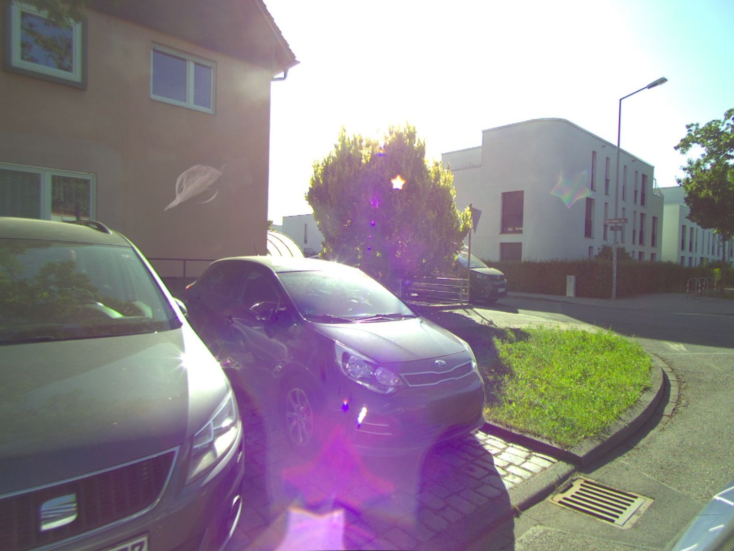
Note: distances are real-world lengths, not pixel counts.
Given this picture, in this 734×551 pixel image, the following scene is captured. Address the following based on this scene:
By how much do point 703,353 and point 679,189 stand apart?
147ft

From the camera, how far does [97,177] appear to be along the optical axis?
32.3ft

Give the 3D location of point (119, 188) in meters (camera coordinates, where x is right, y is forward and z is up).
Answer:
(-5.53, 10.11, 1.87)

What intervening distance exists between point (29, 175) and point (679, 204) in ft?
158

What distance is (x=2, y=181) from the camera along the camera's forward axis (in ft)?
29.2

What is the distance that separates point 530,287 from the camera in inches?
873

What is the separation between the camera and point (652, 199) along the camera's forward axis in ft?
115

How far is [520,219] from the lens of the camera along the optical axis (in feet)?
85.3

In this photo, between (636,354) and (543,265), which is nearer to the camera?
(636,354)

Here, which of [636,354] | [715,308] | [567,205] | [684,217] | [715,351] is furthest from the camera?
[684,217]

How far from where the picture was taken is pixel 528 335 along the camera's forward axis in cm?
866

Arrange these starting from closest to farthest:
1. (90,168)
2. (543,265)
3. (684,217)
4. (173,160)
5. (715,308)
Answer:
(90,168) → (173,160) → (715,308) → (543,265) → (684,217)

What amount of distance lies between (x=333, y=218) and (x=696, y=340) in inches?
339

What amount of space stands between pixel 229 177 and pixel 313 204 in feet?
7.47

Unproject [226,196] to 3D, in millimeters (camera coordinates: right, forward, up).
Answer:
(-3672, 11835, 1981)

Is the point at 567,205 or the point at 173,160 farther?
the point at 567,205

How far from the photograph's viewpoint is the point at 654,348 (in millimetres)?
8594

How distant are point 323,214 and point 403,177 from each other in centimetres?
231

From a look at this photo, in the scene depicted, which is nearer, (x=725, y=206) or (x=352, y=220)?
(x=352, y=220)

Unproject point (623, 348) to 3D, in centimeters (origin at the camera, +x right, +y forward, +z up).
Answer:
(429, 767, -117)

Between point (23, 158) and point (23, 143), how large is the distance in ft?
0.92

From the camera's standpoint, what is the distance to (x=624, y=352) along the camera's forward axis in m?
6.94

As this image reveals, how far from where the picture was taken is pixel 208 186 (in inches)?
460
